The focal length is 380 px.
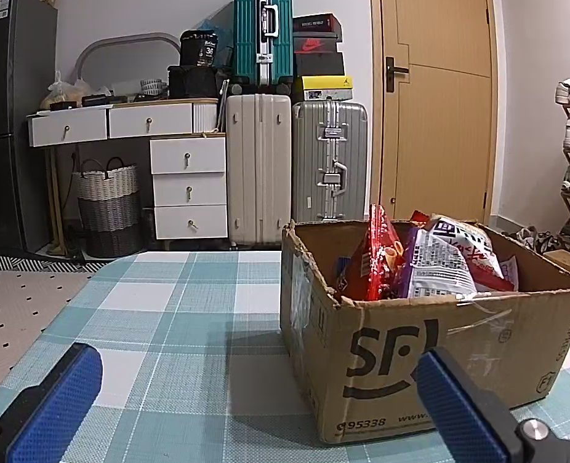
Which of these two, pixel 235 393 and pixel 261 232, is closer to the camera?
pixel 235 393

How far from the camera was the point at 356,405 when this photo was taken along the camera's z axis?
0.703ft

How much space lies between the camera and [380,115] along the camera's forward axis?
2460mm

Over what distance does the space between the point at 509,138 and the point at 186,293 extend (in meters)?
2.907

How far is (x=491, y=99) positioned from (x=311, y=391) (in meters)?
3.013

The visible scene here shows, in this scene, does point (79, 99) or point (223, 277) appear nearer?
point (223, 277)

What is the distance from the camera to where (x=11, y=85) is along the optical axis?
1.544 metres

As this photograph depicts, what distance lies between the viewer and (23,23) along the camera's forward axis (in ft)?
4.985

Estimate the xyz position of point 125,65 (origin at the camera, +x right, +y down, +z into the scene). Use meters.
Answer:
(-0.953, -1.022, 2.008)

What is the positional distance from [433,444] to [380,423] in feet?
0.165

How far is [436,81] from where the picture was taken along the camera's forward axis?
2.446 m

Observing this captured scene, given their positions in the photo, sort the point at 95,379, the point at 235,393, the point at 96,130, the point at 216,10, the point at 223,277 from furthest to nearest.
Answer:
the point at 216,10 > the point at 96,130 > the point at 223,277 > the point at 235,393 > the point at 95,379

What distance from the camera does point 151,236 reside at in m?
2.020

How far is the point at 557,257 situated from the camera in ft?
4.900

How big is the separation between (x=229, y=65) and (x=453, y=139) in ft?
5.565

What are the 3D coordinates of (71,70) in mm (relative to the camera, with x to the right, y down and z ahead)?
(-1381, -1072, 2037)

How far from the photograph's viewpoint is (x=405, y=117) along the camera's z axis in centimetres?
248.1

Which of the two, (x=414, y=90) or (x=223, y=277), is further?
(x=414, y=90)

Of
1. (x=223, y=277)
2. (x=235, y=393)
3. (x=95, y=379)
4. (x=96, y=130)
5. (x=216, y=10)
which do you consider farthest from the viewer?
(x=216, y=10)

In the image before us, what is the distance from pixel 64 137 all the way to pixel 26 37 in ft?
2.387

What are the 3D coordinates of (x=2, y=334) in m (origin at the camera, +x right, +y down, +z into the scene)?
(-1.087, 0.397, 1.127)

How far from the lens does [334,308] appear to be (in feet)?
0.654

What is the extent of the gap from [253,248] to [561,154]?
6.819 feet
